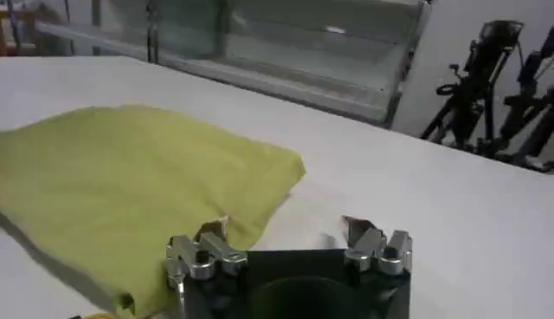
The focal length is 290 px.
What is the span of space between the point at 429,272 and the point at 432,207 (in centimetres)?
11.2

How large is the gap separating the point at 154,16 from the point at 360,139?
1044 millimetres

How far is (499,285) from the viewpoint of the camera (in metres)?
0.218

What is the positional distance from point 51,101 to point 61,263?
1.122 feet

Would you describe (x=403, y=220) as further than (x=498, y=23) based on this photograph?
No

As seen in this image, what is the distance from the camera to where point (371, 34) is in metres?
1.248

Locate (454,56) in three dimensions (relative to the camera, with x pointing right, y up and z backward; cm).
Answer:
(77.9, 48.4, -127.3)

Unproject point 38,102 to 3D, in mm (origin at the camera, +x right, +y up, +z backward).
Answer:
(-344, 88, -403)

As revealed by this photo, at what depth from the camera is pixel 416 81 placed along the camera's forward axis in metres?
1.355

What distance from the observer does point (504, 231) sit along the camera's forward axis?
291 millimetres

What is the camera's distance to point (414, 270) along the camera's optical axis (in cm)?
21.8

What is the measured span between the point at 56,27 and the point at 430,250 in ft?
6.503

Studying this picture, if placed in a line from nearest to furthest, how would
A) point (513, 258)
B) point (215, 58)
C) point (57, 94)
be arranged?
point (513, 258), point (57, 94), point (215, 58)

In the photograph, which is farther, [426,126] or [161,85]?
[426,126]

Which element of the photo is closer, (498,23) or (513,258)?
(513,258)

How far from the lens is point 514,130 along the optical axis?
38.24 inches

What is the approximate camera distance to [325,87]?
1203 mm

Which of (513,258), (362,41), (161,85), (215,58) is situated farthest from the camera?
(215,58)

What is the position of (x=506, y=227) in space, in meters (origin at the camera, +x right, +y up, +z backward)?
(0.239, -0.066, -0.299)

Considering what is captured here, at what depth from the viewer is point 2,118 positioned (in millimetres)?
339

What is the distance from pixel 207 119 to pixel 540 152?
1191 millimetres

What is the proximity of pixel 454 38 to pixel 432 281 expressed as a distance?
1.403 meters

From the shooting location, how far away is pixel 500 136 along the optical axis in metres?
1.003
